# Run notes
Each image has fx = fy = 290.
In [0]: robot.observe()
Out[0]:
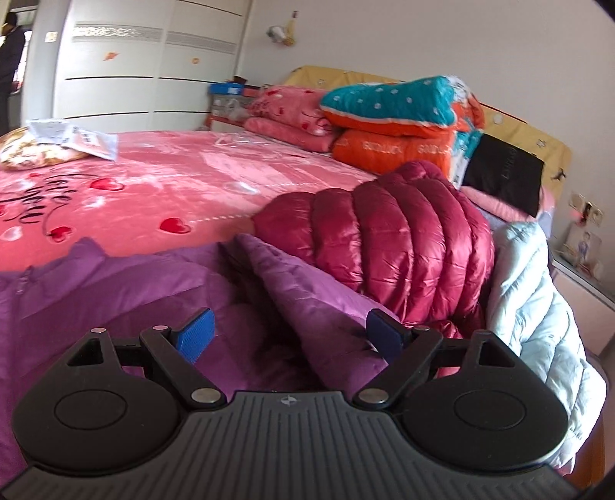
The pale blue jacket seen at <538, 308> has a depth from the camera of twenty-five centimetres.
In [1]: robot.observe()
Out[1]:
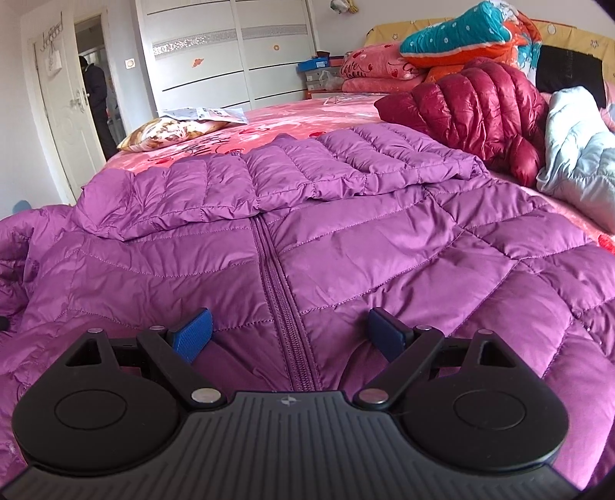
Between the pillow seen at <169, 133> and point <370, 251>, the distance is eighty-nine centimetres.
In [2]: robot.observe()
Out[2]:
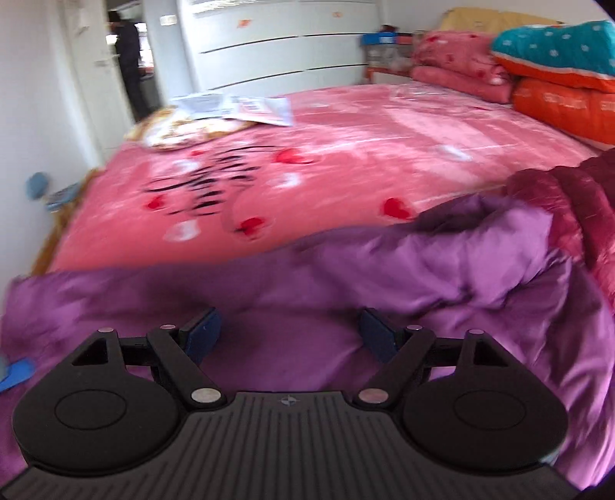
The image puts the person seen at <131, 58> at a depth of one hundred fifty-seven centimetres.
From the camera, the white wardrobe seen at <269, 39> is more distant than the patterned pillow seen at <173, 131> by one hundred four centimetres.
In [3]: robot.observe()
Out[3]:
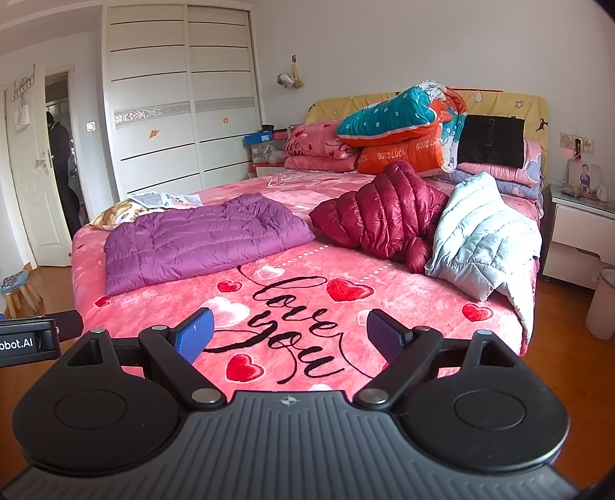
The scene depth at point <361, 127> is one hundred thirty-seven centimetres.
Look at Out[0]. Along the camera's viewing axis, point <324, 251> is twenty-four centimetres out.
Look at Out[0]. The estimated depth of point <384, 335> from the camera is eleven centimetres.
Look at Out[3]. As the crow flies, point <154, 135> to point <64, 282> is one hundred forty-five centimetres.
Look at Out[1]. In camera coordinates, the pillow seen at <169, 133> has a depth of eighty-three centimetres.
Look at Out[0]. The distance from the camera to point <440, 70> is one hundred nineteen centimetres.
